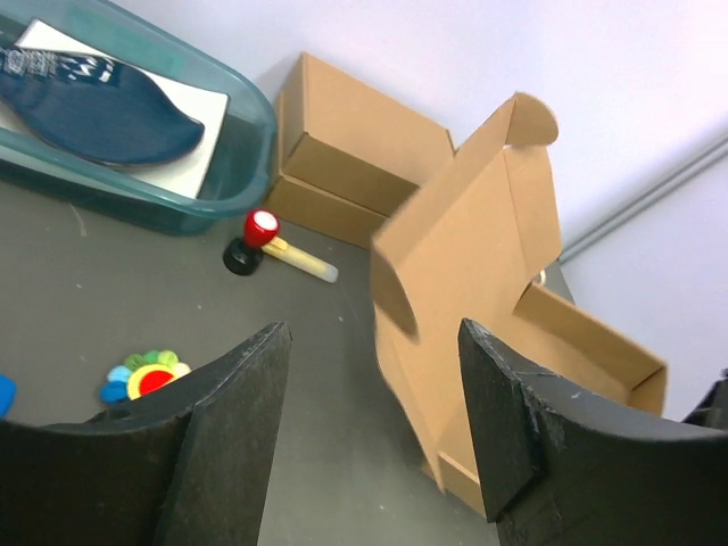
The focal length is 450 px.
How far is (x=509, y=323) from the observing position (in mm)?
567

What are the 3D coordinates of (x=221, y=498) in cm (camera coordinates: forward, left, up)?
(8.5, 2.9, -4.4)

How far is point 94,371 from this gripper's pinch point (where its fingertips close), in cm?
31.7

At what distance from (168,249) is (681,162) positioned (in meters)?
0.93

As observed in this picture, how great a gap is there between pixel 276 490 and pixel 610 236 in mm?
892

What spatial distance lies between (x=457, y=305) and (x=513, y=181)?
0.16m

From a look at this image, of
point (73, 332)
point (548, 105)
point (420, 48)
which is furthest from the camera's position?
point (548, 105)

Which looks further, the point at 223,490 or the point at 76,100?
the point at 76,100

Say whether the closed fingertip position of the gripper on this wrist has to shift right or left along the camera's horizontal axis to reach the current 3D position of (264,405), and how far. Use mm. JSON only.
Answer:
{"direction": "left", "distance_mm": 29}

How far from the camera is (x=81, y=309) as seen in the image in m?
0.38

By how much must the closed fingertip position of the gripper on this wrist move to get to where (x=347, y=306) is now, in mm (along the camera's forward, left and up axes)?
(411, 29, -22)

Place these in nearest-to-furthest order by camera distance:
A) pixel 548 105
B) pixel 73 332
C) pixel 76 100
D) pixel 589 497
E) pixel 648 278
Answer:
pixel 589 497, pixel 73 332, pixel 76 100, pixel 548 105, pixel 648 278

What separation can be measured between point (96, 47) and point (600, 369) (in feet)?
2.38

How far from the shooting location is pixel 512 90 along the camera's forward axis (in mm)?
693

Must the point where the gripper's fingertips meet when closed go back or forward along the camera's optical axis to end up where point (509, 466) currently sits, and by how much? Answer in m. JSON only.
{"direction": "back", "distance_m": 0.057}

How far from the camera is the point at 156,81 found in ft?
1.72

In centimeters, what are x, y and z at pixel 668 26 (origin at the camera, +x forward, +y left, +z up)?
(63.6, -43.2, 35.8)

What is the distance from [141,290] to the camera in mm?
422

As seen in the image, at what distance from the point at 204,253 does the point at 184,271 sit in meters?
0.03

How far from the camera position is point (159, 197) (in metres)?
0.39

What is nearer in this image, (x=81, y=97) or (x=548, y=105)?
(x=81, y=97)

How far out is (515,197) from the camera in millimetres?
500

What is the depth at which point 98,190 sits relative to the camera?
0.40m

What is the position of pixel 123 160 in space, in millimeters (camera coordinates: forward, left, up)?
(410, 229, 105)

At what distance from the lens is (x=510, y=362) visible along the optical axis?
10.5cm

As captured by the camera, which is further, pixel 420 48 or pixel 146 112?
pixel 420 48

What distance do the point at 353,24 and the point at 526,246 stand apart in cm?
36.7
